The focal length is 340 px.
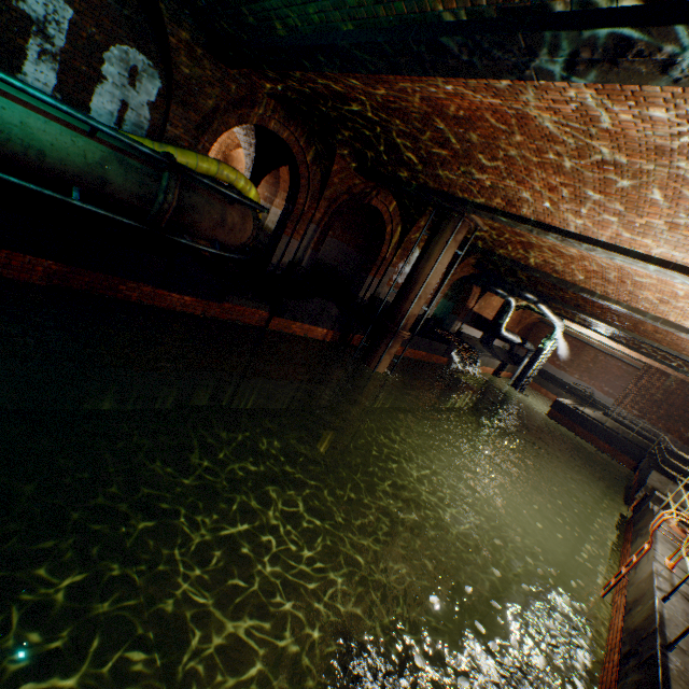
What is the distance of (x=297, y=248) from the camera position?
40.9 feet

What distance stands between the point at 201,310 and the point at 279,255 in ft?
13.9

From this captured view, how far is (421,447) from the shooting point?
1811cm

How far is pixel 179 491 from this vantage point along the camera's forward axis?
8.70m

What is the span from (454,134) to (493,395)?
89.3 ft

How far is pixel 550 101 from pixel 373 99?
360 centimetres

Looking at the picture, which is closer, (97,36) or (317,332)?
(97,36)

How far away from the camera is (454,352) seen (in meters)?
20.0

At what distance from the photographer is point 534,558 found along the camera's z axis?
43.6 feet

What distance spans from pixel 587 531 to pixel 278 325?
1771 centimetres

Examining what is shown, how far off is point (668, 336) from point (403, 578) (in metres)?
12.4

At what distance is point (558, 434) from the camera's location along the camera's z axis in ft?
70.2

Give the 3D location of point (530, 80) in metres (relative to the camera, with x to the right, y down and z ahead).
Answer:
(1.76, -2.50, 3.26)

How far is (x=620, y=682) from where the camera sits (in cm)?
387

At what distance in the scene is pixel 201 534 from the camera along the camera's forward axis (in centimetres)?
825

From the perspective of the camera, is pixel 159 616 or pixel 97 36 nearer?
pixel 159 616

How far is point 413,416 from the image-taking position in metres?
20.2

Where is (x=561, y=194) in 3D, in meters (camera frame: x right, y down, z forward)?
(3.82, -2.65, 6.07)

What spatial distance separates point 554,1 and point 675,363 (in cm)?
1973

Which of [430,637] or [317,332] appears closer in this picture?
[430,637]

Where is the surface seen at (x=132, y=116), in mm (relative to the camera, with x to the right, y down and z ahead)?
(-4898, -5272, 7977)

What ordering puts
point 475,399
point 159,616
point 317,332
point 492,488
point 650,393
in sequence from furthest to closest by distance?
point 475,399 > point 650,393 > point 492,488 > point 317,332 > point 159,616

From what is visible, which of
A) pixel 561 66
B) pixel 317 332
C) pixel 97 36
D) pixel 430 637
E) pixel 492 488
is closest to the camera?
pixel 561 66
